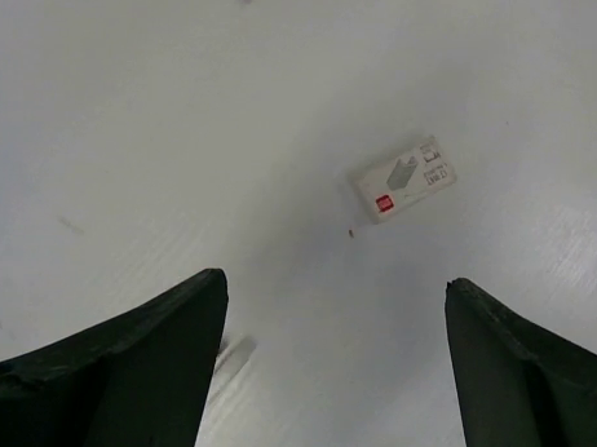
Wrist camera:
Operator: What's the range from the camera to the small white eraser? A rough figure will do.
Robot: about 31 centimetres
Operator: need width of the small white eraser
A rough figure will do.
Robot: about 3 centimetres
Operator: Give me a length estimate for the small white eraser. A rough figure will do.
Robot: about 6 centimetres
